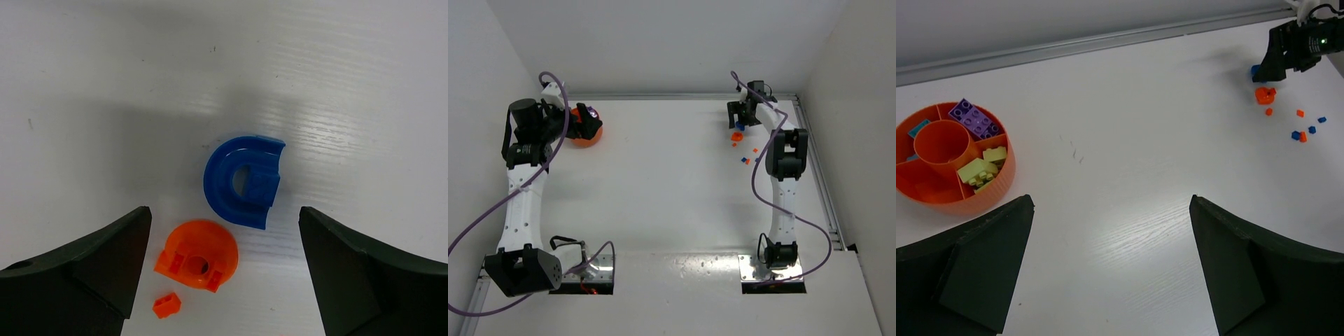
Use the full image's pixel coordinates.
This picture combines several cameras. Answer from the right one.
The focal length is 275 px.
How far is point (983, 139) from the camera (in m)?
0.389
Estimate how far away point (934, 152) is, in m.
0.367
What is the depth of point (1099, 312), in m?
0.407
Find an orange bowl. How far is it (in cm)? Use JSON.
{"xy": [938, 192], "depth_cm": 39.8}
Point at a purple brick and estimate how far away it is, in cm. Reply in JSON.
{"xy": [975, 118], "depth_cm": 38.0}
